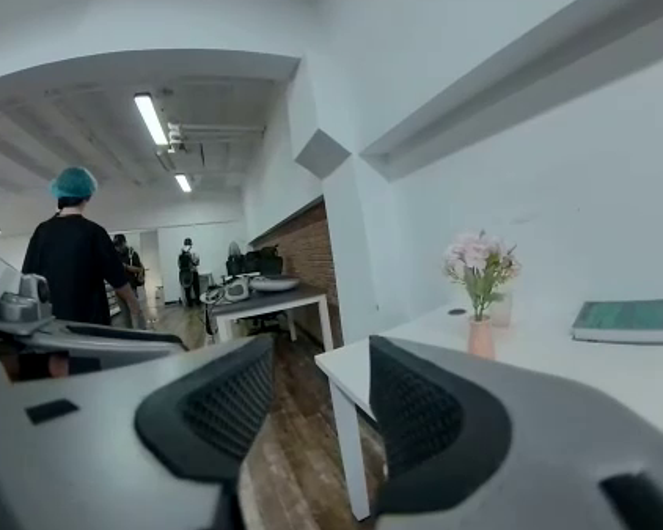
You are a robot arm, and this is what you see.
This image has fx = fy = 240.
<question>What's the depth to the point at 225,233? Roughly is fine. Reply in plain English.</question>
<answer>The point at 225,233 lies at roughly 5.1 m from the camera.</answer>
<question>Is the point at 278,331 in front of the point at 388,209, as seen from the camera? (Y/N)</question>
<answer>N</answer>
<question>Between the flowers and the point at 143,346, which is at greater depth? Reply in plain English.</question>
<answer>Measured from the camera, the farther of the flowers and the point at 143,346 is the flowers.</answer>
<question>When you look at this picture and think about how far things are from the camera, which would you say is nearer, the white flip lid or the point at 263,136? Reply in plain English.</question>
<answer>I can't find the white flip lid in this picture.</answer>
